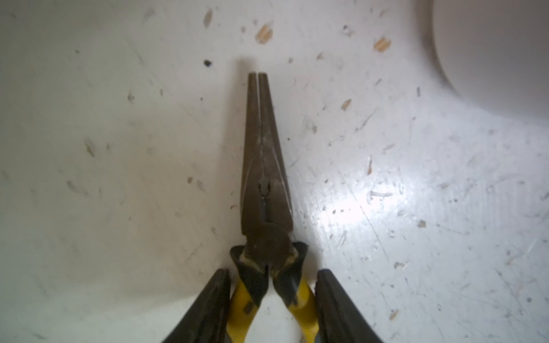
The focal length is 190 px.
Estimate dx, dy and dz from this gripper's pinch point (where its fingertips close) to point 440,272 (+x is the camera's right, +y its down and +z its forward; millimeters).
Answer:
(91, 2, 9)

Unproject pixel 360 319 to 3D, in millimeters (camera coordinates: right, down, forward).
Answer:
(29, 47, 64)

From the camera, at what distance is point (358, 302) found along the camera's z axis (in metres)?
0.106

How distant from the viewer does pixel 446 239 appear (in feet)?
0.324

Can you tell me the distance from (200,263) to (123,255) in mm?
36

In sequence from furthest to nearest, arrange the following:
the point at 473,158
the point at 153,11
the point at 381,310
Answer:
the point at 381,310 > the point at 473,158 > the point at 153,11

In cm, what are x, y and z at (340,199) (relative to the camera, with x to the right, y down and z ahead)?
(3.1, 1.3, 8.9)

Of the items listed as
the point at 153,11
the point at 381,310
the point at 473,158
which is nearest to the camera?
the point at 153,11

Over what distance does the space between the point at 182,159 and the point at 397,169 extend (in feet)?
0.308

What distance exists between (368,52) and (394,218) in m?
0.071

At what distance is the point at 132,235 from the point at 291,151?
81mm

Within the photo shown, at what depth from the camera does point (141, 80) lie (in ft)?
0.234

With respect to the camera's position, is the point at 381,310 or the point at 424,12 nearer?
the point at 424,12

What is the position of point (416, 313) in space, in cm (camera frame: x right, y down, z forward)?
(8.3, 7.9, 11.2)

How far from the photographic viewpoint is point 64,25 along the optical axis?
66 millimetres

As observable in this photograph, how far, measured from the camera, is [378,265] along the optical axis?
3.95 inches

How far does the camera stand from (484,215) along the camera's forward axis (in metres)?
0.096

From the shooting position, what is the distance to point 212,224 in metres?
0.089

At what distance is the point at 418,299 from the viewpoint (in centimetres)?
10.9

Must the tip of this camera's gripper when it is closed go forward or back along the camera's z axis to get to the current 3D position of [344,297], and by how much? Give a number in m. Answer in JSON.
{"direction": "back", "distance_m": 0.021}

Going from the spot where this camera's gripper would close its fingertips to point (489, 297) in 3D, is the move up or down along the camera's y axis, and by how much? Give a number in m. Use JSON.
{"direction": "down", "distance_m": 0.020}

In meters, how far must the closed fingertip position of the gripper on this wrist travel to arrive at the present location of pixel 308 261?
0.019

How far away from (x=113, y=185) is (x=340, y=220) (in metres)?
0.102

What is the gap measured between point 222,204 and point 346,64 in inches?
2.93

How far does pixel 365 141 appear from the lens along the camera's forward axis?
0.082 m

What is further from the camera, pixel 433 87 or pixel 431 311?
pixel 431 311
